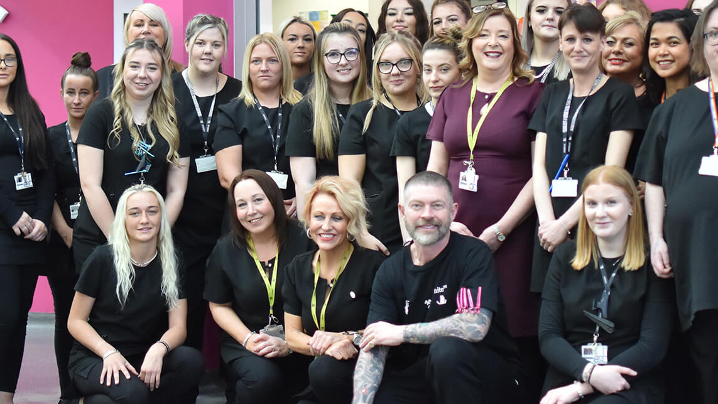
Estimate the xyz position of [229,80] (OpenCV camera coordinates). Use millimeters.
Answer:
(-595, -559, 4617)

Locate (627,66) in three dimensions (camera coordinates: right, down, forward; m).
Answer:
(0.99, -0.50, 3.62)

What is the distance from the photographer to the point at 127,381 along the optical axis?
387cm

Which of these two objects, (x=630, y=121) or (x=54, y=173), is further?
(x=54, y=173)

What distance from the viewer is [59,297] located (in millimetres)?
4517

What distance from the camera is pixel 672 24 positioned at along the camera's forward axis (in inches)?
135

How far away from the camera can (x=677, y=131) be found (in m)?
3.06

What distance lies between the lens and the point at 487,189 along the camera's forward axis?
362 centimetres

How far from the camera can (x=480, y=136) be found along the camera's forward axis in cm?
360

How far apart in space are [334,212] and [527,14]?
1.19 meters

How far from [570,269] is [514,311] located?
0.40 meters

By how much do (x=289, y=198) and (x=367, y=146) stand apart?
0.51 meters

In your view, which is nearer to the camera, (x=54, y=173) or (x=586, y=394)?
(x=586, y=394)

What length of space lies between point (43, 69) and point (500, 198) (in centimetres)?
412

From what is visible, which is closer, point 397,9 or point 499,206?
point 499,206

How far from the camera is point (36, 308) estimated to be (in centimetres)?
692

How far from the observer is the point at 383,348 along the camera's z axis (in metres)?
3.45

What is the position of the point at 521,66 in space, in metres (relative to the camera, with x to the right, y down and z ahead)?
(0.61, -0.51, 3.73)

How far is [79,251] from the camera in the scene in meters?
4.27

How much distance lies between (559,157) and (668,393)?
93cm

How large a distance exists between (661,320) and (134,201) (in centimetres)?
203
